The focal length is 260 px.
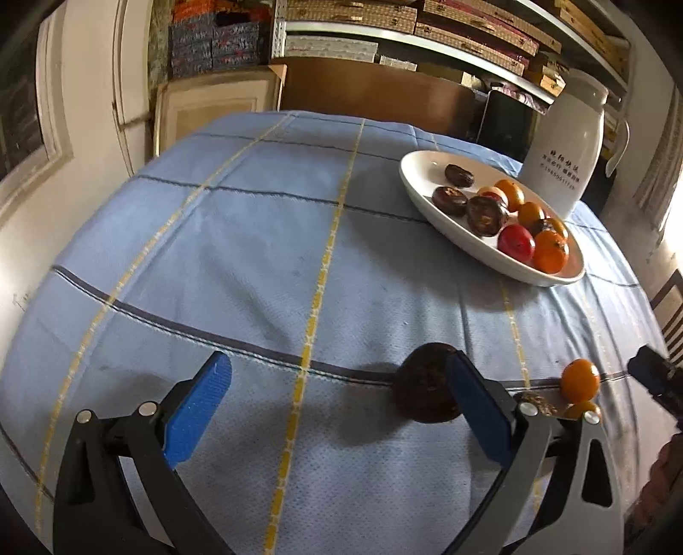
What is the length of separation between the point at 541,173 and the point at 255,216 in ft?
1.562

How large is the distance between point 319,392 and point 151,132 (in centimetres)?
149.8

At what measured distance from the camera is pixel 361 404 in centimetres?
13.1

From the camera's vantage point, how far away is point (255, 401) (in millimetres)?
125

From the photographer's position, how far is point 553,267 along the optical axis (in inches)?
7.77

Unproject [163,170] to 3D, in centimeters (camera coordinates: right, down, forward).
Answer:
(-23.5, -14.9, 27.3)

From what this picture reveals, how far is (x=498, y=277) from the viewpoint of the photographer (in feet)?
0.701

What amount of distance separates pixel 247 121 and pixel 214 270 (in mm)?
413

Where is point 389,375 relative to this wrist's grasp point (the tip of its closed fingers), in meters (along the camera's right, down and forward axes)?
(0.030, 0.020, 0.014)

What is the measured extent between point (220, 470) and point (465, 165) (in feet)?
1.432

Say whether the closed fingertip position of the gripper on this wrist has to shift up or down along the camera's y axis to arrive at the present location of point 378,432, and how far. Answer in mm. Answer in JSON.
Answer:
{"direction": "down", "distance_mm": 45}

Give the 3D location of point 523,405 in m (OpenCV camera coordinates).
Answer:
(0.062, 0.041, 0.064)

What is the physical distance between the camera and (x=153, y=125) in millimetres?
910

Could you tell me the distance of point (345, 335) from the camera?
15.9 centimetres

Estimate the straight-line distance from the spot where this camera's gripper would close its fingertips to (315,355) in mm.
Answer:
23

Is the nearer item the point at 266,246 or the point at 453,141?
the point at 266,246

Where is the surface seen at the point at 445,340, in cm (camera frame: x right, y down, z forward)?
(7.3, 4.0, 16.4)

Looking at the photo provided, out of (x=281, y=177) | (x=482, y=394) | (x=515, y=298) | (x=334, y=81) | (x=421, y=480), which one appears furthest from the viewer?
(x=334, y=81)

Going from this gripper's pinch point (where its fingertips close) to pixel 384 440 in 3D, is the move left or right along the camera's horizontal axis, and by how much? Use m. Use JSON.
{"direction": "right", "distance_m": 0.025}

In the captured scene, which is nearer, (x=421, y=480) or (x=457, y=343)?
(x=421, y=480)

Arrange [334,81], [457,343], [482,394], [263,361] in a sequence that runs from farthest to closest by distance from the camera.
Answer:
1. [334,81]
2. [457,343]
3. [263,361]
4. [482,394]

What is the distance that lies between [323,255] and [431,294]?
88mm

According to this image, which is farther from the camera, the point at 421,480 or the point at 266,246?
the point at 266,246

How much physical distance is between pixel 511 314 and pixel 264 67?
1.208 m

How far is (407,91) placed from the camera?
2.856ft

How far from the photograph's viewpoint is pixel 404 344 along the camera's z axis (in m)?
0.160

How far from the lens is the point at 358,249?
213 mm
